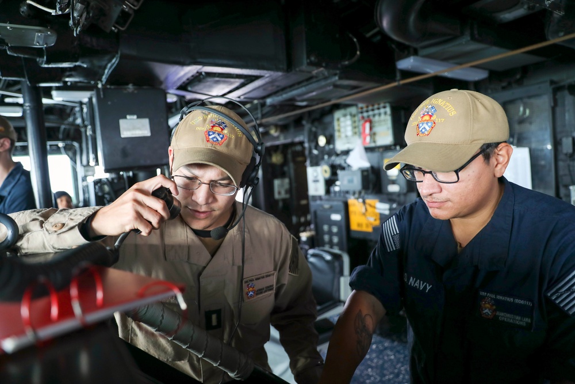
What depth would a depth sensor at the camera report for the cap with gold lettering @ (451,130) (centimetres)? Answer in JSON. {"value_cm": 94.8}
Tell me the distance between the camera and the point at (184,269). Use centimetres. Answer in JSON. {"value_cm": 98.2}
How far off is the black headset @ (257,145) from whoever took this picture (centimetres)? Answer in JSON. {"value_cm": 103.4}
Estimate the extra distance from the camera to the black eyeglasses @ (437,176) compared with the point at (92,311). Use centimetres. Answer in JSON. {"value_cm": 51.8}
